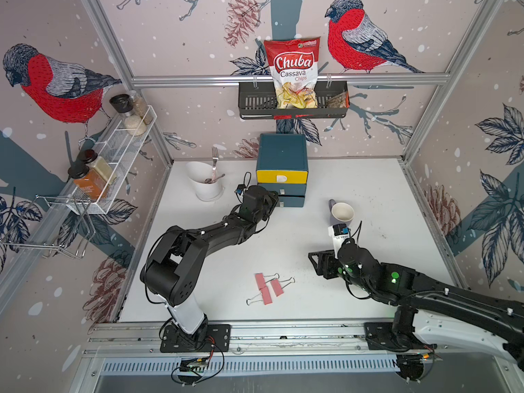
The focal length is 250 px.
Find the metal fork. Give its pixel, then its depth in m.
(215, 152), 1.043 m
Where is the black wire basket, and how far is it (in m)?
(335, 104), 0.908 m
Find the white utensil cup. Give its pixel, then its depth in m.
(212, 189), 1.001 m
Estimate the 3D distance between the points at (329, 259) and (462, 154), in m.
0.666
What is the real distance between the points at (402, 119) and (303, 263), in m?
0.781
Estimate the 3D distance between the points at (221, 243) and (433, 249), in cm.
80.1
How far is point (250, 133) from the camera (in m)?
1.184
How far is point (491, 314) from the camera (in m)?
0.452
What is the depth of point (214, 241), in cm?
55.5
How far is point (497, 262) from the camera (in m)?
0.776
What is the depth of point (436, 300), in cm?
49.8
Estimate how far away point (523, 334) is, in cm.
41.9
